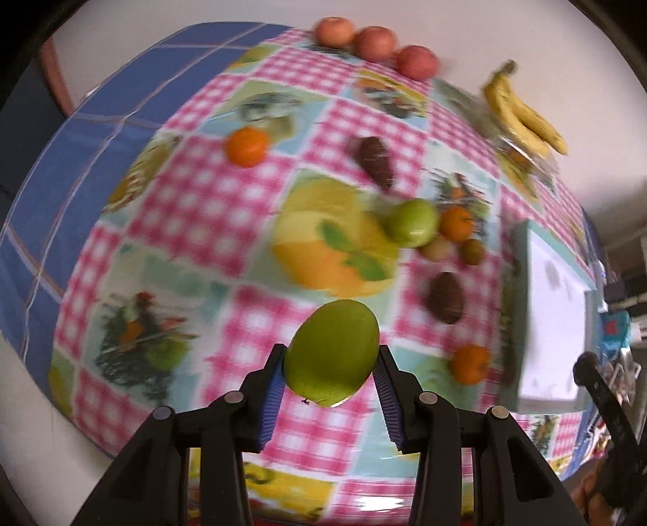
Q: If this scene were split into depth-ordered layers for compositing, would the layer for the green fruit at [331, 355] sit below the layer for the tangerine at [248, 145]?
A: no
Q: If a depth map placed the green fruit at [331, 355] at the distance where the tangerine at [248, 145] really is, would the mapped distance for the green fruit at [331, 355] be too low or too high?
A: too high
